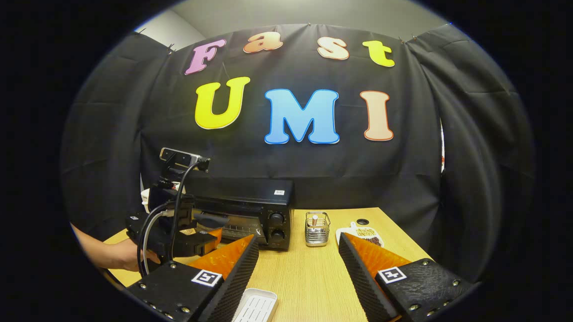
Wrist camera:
(1) Can you tell how far the oven at (254, 207) is from the camera? Give it in inches. Return JSON.
Solution: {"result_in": 15.5}
(2) Can you tell how far point (360, 283) is from the camera? Give it in inches. Return JSON.
Solution: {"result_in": 2.5}
(3) Can you tell how far point (332, 124) is from the camera? Give it in inches. Return JSON.
Solution: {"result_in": 27.2}
(4) Can you tell how far point (350, 131) is from the camera? Give it in inches. Return JSON.
Solution: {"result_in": 27.0}
